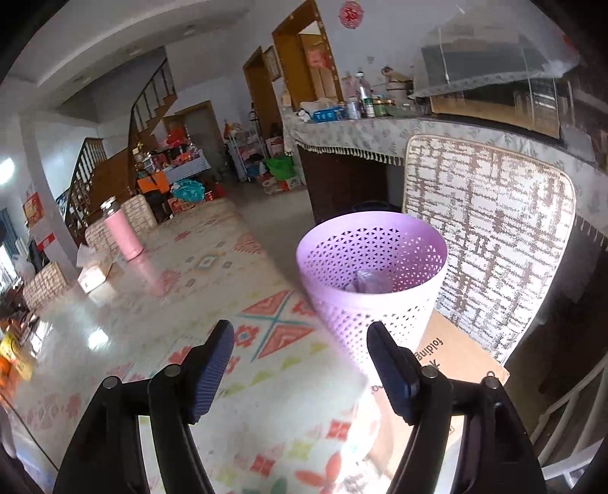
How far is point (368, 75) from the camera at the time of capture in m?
1.229

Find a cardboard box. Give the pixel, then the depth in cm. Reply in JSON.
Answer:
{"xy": [452, 361], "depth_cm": 36.2}

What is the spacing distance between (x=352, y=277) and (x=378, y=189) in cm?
145.8

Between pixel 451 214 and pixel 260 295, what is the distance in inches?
16.67

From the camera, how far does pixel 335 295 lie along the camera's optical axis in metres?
0.245

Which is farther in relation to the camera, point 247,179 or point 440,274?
point 247,179

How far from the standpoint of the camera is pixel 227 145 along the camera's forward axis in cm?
387.4

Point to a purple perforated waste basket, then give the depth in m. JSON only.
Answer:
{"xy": [374, 281], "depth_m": 0.423}

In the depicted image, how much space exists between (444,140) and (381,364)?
19.86 inches

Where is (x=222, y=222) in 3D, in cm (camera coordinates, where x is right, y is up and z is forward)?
(-19.6, 10.1, 55.9)

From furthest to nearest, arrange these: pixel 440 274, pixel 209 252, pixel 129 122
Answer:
pixel 129 122 > pixel 209 252 > pixel 440 274

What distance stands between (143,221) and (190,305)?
34.59 inches

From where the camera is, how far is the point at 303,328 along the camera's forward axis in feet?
0.802

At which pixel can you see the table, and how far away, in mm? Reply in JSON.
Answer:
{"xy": [182, 289], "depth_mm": 360}

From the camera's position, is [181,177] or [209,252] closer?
[209,252]

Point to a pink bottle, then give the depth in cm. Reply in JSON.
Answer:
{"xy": [124, 236], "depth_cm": 50.9}

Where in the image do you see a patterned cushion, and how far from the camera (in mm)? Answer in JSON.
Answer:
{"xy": [490, 228], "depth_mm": 341}

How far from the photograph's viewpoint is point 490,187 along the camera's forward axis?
1.029ft

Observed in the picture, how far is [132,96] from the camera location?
2922 mm

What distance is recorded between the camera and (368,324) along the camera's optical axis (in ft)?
0.836

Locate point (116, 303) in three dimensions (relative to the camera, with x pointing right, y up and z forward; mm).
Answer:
(-396, -88, 383)

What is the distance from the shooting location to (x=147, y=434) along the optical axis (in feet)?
0.511

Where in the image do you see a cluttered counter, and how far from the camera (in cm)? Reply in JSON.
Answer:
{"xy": [380, 133], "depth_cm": 86.2}
